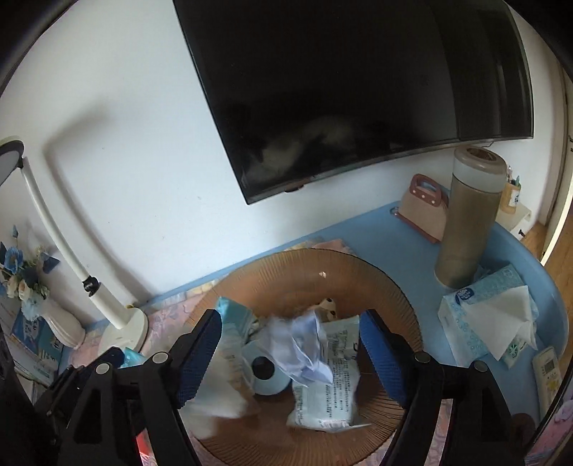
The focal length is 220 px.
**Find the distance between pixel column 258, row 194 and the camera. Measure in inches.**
10.2 inches

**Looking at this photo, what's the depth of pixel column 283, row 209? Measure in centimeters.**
39.6 centimeters

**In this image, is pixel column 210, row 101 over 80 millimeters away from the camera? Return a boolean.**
True

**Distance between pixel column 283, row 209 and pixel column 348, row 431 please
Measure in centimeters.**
35.4 centimeters

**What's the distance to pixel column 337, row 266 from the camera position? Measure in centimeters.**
27.2 centimeters

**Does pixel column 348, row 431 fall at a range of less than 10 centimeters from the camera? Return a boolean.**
False

